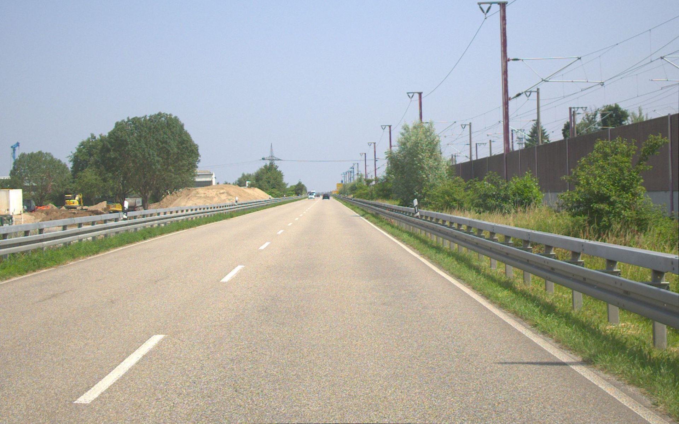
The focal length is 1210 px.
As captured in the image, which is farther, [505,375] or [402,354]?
[402,354]

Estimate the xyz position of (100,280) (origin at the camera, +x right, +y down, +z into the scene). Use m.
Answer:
(-4.15, 1.27, 21.26)

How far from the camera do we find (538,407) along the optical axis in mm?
8566

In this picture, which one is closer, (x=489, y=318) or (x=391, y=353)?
(x=391, y=353)

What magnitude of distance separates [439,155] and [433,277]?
5425 cm

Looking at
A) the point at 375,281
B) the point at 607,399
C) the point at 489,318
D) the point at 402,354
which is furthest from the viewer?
the point at 375,281

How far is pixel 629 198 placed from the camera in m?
27.4

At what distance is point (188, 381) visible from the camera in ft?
32.2

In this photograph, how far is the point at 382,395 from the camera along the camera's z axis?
9227 millimetres

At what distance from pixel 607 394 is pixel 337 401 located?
2066 millimetres

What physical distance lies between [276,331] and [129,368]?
3127 millimetres

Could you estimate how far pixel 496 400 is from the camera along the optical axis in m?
8.98

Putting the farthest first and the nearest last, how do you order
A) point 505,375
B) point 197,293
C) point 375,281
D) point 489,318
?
point 375,281 → point 197,293 → point 489,318 → point 505,375

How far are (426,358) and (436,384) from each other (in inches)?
61.2

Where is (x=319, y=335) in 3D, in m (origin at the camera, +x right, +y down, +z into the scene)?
(-0.19, 1.35, 12.88)

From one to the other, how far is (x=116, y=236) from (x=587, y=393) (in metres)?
29.7

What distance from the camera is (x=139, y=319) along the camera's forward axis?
14466 millimetres

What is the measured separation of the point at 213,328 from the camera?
13.5 m

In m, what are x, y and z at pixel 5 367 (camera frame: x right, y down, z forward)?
(-2.90, 1.39, 10.59)

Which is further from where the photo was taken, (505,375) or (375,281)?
(375,281)

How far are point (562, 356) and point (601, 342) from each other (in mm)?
414

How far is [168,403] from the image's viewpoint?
8761 mm

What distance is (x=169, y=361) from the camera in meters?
10.9
